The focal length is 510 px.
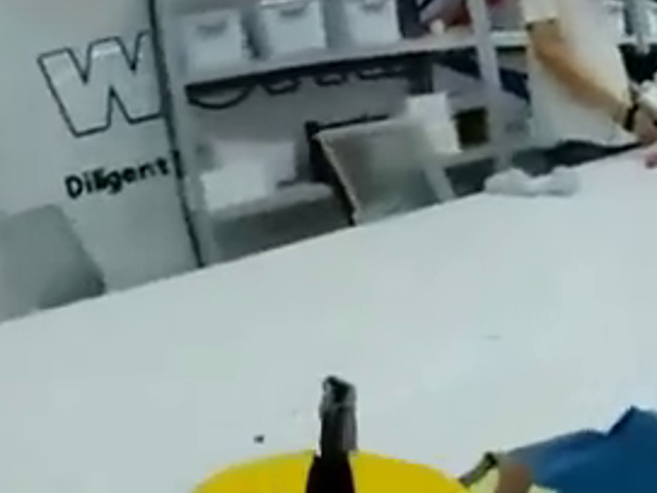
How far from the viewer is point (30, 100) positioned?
82.13 inches

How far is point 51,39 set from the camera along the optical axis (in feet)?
6.830

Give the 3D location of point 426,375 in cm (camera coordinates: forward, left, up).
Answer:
(42.0, -8.2, -10.9)

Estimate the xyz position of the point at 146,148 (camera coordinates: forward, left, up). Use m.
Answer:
(2.354, 0.887, 0.470)

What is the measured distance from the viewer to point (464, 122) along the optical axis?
9.194ft

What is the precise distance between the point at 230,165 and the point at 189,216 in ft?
1.856

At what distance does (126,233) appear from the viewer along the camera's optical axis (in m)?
2.367

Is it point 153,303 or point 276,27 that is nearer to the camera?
point 153,303

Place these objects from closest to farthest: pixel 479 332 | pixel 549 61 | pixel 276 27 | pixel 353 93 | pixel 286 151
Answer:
1. pixel 479 332
2. pixel 549 61
3. pixel 276 27
4. pixel 286 151
5. pixel 353 93

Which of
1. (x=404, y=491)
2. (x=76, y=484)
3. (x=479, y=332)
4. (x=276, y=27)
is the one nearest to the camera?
(x=404, y=491)

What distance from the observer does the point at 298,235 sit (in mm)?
2488

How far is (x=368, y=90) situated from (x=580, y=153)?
5.308 feet

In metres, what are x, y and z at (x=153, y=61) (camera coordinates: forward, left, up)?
(2.301, 0.862, 0.899)

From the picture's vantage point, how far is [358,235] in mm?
965

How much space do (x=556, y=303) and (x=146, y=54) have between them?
92.10 inches

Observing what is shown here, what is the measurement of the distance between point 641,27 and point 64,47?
11.268 feet

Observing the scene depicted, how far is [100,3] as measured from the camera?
2.145m

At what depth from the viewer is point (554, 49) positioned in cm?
127.7

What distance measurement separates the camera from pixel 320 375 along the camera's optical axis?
458mm

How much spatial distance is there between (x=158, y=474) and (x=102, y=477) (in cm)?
4.9

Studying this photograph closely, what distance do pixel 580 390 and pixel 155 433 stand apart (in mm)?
343

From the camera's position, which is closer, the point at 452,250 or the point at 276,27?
the point at 452,250

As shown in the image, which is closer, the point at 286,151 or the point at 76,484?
the point at 76,484
